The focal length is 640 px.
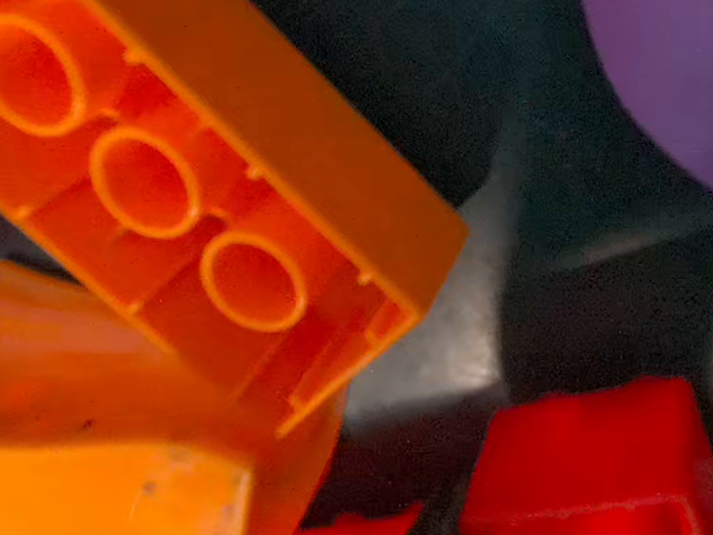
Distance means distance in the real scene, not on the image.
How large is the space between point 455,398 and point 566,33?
0.202 ft

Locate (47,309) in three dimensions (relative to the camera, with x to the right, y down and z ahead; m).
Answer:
(-0.046, 0.005, 0.130)

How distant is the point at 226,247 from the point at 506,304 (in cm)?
4.0

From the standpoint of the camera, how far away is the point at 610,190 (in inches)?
3.23

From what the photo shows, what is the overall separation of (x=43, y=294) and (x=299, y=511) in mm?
55

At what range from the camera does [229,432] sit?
0.095 meters

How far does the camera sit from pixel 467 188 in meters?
0.092

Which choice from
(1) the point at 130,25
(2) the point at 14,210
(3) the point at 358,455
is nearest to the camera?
(1) the point at 130,25

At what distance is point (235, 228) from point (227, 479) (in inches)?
1.15

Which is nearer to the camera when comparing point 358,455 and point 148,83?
point 148,83

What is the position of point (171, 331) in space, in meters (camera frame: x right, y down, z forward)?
(-0.021, 0.007, 0.097)

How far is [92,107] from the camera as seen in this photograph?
0.085 meters

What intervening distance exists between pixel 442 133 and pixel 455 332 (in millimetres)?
32

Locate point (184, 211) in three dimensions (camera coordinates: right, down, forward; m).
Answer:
(-0.019, -0.007, 0.089)

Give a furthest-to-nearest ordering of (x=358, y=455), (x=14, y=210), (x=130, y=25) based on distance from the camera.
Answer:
(x=358, y=455)
(x=14, y=210)
(x=130, y=25)

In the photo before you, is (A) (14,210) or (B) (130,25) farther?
(A) (14,210)

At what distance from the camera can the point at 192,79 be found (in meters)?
0.075

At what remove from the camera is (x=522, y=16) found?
0.076m

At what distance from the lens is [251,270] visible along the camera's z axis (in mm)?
92

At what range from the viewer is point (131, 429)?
100mm

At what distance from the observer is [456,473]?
0.399 feet

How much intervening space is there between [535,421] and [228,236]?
49 millimetres

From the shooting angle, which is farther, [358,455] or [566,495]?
[358,455]
